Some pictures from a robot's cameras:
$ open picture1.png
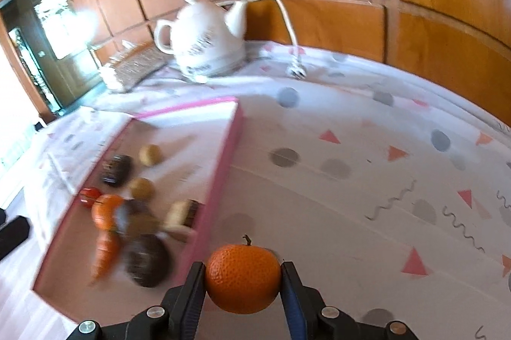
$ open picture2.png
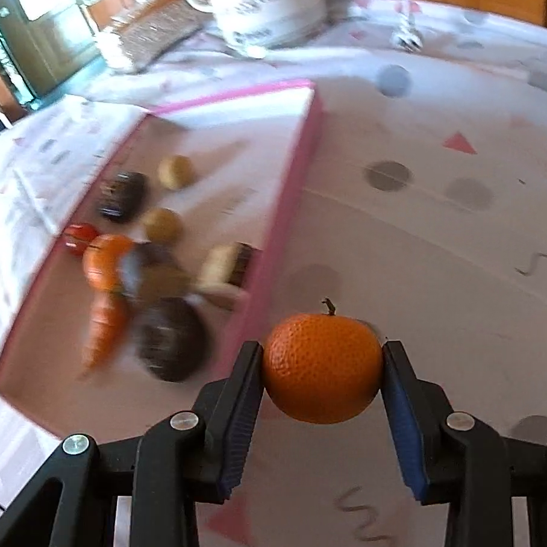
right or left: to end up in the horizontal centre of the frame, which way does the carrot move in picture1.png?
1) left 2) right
2
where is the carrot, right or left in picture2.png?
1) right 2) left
2
